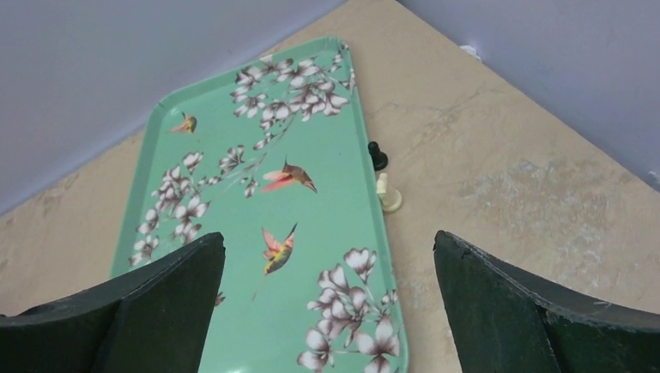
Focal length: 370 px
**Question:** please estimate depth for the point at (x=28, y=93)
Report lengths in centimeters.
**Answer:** 50.9 centimeters.

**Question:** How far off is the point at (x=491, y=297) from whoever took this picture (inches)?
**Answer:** Estimated at 3.7 inches.

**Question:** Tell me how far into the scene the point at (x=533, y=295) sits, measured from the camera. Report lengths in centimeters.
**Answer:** I'd say 7.8 centimeters.

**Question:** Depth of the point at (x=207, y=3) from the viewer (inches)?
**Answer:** That's 21.1 inches.

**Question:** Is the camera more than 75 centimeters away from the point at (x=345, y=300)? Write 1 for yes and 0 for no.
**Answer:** 0

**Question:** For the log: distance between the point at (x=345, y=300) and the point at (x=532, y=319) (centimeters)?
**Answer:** ~25.4 centimeters

